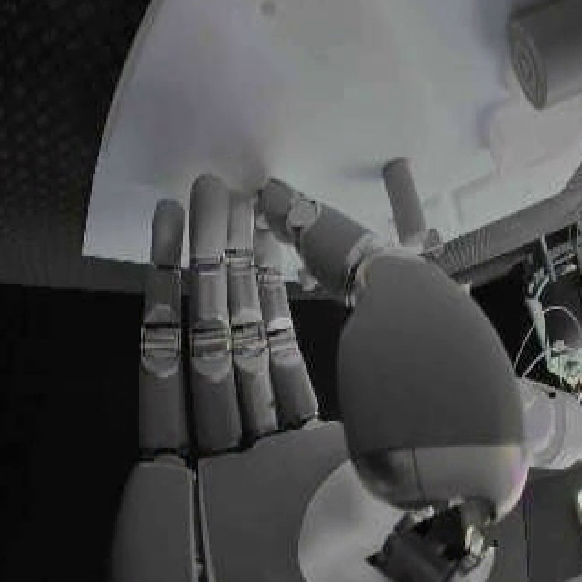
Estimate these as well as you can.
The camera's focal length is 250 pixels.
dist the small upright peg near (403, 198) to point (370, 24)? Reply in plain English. My estimate is 7.2 centimetres.
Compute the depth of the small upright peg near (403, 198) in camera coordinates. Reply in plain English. 11.4 centimetres.
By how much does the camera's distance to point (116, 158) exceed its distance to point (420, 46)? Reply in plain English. 2.2 centimetres, approximately.
